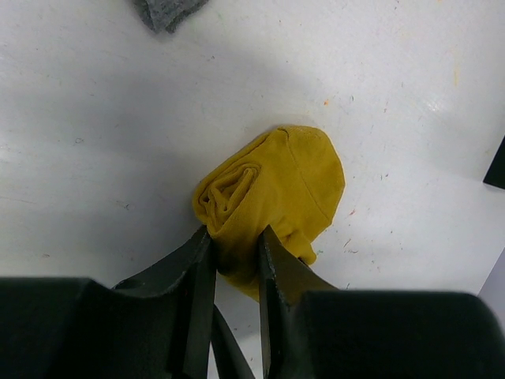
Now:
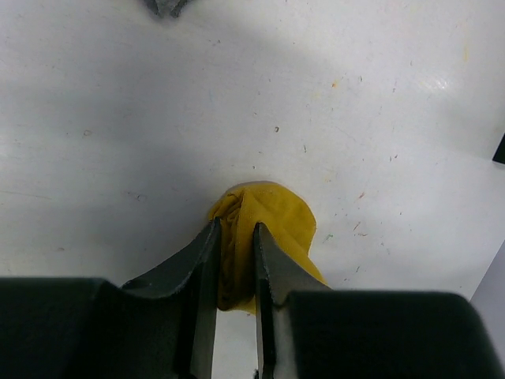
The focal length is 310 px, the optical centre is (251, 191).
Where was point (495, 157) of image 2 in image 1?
[485, 179]
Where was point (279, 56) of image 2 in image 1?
[272, 73]
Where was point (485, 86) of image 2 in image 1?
[475, 110]
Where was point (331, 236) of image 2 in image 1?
[321, 252]
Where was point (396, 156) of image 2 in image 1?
[387, 175]
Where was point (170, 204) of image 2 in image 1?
[159, 214]
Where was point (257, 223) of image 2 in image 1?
moved
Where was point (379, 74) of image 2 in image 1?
[371, 94]
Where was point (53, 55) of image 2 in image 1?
[48, 64]
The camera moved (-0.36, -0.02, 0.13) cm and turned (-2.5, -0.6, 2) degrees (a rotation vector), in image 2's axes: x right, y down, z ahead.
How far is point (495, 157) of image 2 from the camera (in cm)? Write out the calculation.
Match in image 1: (485, 179)
Lens distortion: small
Without the rotation = (485, 179) rotated by (2.5, 0.6, -2) degrees = (490, 157)
Disparity in x = 490 − 495 = -5 px, too small to triangulate
Depth ≈ 35.2 cm
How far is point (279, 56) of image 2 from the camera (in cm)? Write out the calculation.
Match in image 1: (272, 73)
Lens distortion: small
Without the rotation = (272, 73) rotated by (2.5, 0.6, -2) degrees = (271, 56)
Disparity in x = 271 − 279 = -8 px, too small to triangulate
Depth ≈ 14.4 cm
